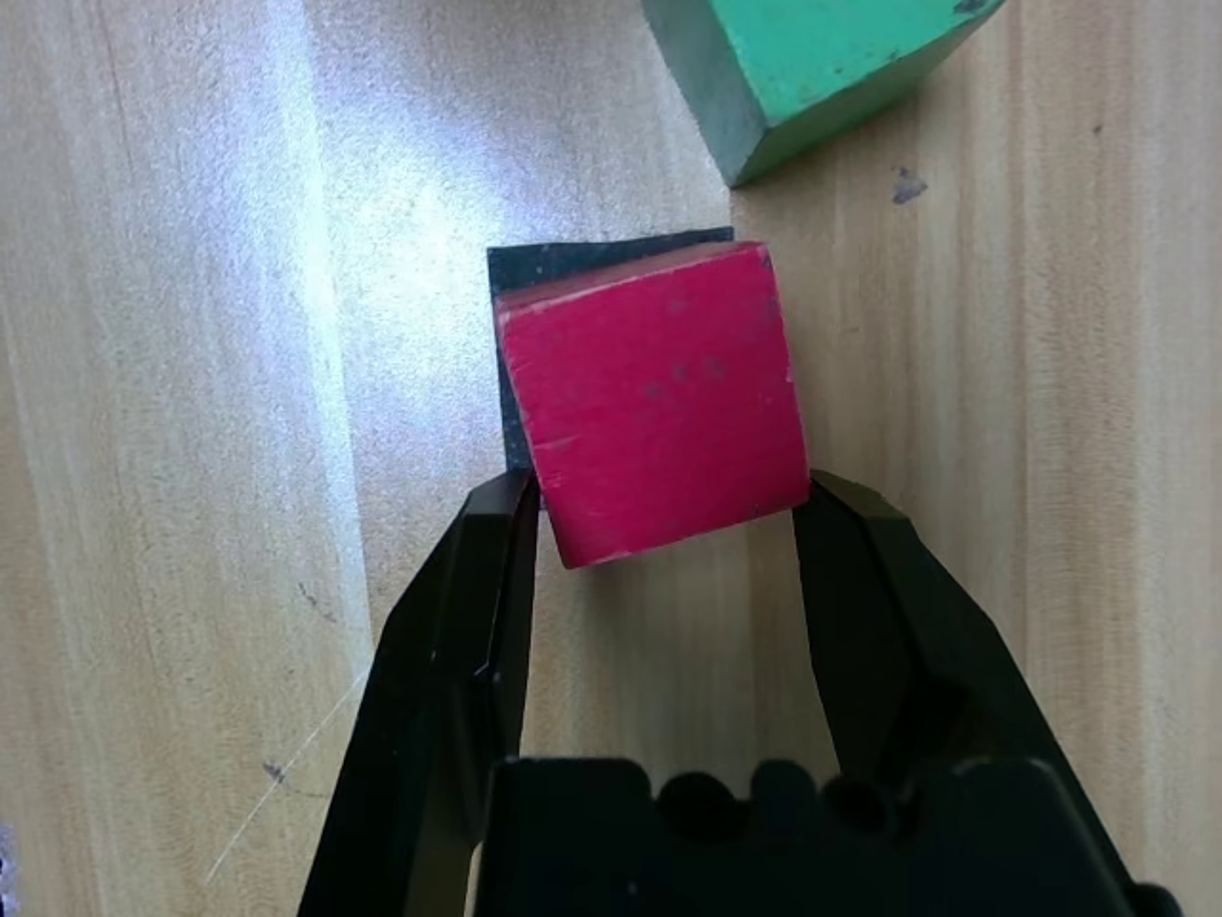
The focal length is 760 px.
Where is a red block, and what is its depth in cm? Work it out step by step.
Position in the image: (652, 377)
Edge pixels: (527, 435), (789, 367)
Size in pixels = sqrt((789 - 527)**2 + (435 - 367)**2) = 271 px
Real size ~ 4.0 cm
Distance = focal length * real size / size in pixels = 760 * 4.0 / 271 = 11.2 cm
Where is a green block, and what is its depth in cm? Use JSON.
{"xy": [774, 75], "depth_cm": 10.9}
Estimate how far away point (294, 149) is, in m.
0.150
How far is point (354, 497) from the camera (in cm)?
15.8
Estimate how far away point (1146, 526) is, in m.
0.154
